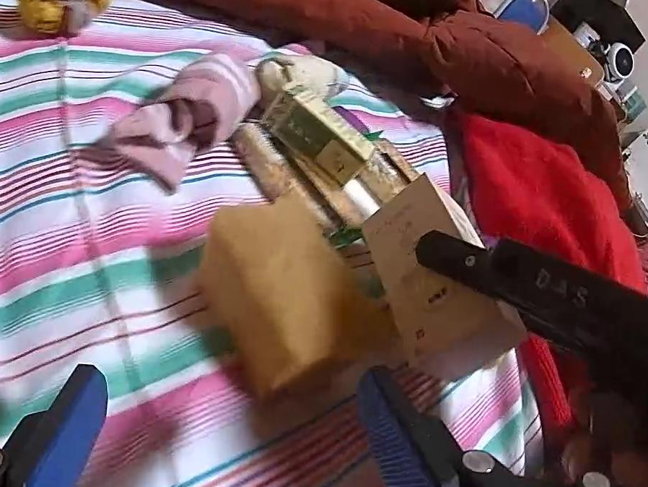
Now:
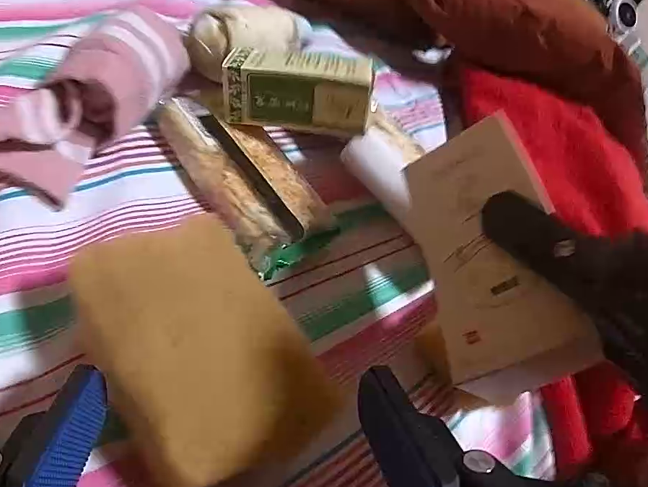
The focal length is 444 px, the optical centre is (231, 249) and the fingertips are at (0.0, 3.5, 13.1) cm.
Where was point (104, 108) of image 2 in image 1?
[207, 123]
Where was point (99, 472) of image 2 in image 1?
[212, 375]
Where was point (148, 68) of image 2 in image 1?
[238, 97]
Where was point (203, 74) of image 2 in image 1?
[262, 108]
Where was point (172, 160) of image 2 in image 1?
[247, 169]
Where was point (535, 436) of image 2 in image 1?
[524, 399]
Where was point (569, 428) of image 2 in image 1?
[551, 390]
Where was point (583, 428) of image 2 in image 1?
[563, 394]
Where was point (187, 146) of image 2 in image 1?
[260, 159]
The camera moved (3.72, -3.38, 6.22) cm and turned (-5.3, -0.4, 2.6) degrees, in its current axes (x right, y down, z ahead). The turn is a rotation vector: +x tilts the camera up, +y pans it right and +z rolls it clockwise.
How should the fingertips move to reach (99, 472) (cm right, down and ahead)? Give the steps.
In image 1: (212, 375)
Lens distortion: too large to triangulate
Depth: about 12.7 cm
Right of the camera: about -4.3 cm
Down from the camera: about 7.2 cm
Offset = (right, down, depth) - fingertips = (-4.3, 7.2, 12.7) - (0.0, 3.5, 13.1) = (-4.3, 3.7, -0.4) cm
Would the fingertips close on that exact spot? no
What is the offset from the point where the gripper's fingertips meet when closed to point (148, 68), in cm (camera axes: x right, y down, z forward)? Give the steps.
In image 1: (238, 97)
Lens distortion: too large to triangulate
Depth: about 17.7 cm
Right of the camera: about -3.6 cm
Down from the camera: about -7.8 cm
Offset = (right, down, depth) - fingertips = (-3.6, -7.8, 17.7) - (0.0, 3.5, 13.1) = (-3.6, -11.3, 4.6) cm
Would the fingertips close on that exact spot? no
